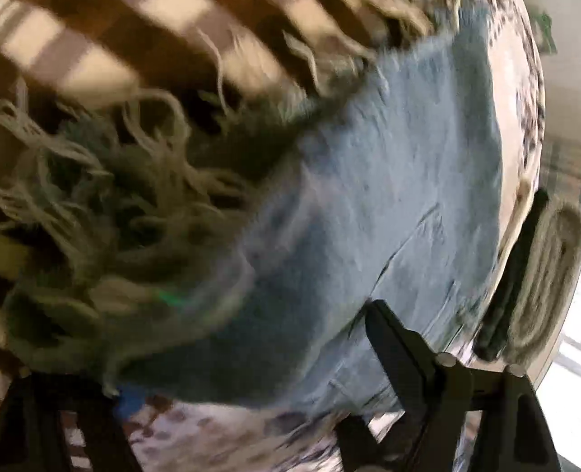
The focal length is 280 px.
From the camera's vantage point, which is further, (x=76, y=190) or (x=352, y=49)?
(x=352, y=49)

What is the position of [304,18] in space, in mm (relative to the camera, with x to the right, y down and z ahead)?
(10, -115, 114)

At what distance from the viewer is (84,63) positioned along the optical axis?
7.7cm

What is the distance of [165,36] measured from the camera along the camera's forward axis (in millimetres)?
89

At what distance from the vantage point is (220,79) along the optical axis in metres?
0.11

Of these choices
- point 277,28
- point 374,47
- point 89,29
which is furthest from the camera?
point 374,47

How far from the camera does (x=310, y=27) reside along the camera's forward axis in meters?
0.12

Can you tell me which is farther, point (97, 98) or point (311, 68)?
point (311, 68)

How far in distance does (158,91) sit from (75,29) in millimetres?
56

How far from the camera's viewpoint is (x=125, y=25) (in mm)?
79

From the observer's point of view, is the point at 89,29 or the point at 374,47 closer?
the point at 89,29

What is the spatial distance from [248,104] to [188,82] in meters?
0.03

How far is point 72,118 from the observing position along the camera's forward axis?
0.08 metres

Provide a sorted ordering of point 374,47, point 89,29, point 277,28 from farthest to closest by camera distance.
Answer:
point 374,47, point 277,28, point 89,29

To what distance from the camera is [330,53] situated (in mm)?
127

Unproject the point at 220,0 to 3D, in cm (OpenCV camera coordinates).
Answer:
(-3.1, -11.1, 9.2)

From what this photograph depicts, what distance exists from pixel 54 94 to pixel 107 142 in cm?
3.9

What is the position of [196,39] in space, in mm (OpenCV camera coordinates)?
(-41, -89, 96)

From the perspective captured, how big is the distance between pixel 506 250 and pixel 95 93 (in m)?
0.56

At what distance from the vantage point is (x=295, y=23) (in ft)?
0.37

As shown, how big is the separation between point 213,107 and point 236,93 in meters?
0.01

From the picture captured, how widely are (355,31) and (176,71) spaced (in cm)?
10.7

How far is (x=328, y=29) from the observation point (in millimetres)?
122
